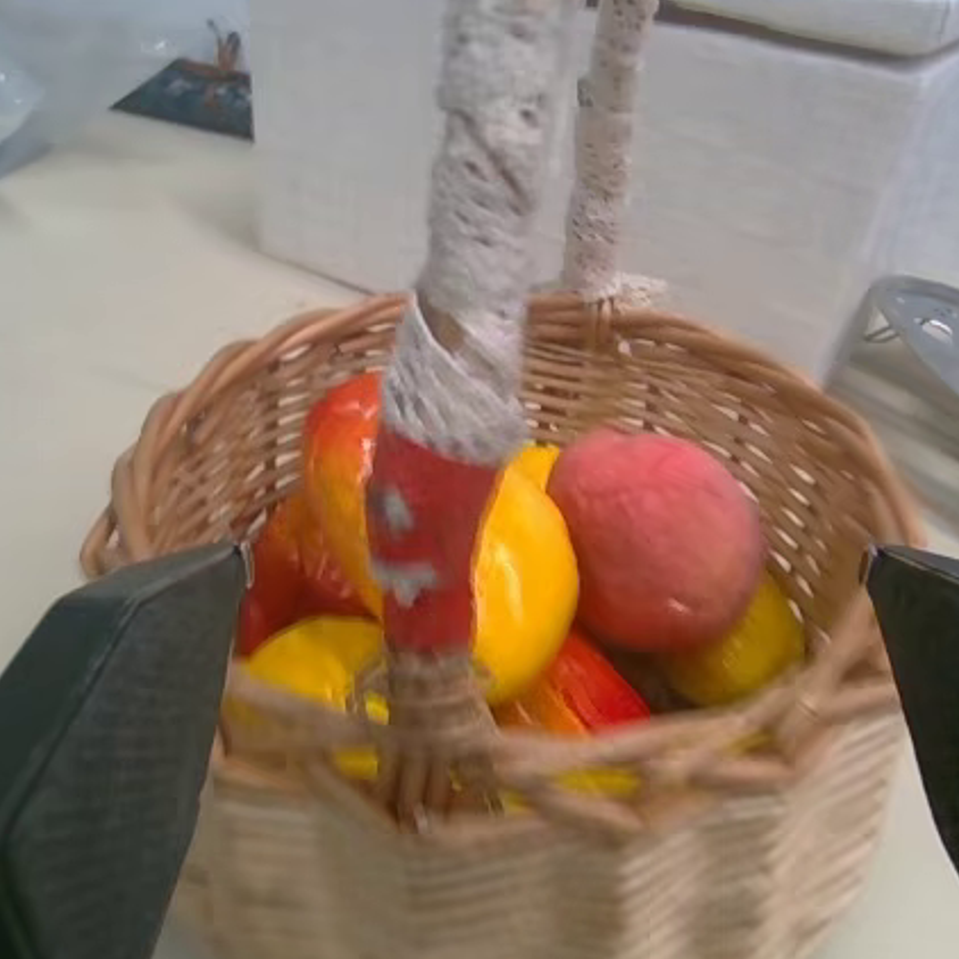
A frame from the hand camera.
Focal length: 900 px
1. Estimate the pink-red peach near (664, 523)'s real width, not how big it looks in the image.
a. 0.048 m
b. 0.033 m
a
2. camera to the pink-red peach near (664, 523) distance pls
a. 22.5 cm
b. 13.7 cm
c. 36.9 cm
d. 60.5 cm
a
